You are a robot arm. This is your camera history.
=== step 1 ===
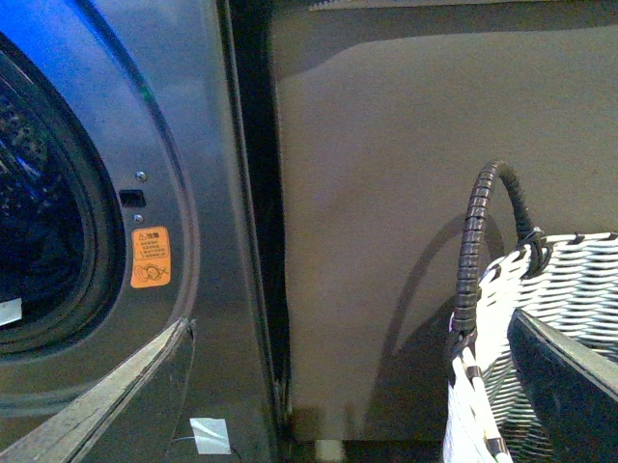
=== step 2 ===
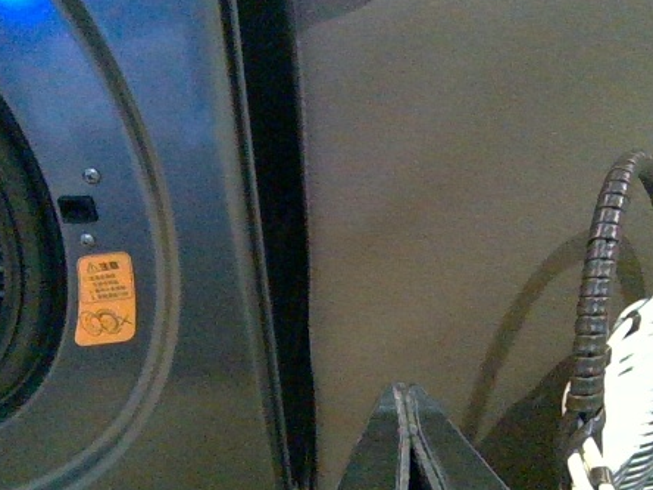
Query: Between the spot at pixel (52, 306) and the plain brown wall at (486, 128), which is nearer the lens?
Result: The plain brown wall at (486, 128) is closest.
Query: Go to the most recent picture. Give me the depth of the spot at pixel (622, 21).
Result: The camera is 26.9 cm from the spot at pixel (622, 21).
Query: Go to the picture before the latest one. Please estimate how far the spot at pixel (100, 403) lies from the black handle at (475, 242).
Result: Roughly 18.4 cm in a straight line.
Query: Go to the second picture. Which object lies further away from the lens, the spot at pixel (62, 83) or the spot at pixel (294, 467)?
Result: The spot at pixel (294, 467), it's more distant.
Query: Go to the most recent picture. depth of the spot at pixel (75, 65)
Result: Close to 27.4 cm.
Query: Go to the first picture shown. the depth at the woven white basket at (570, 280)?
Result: It's 33.5 cm away.
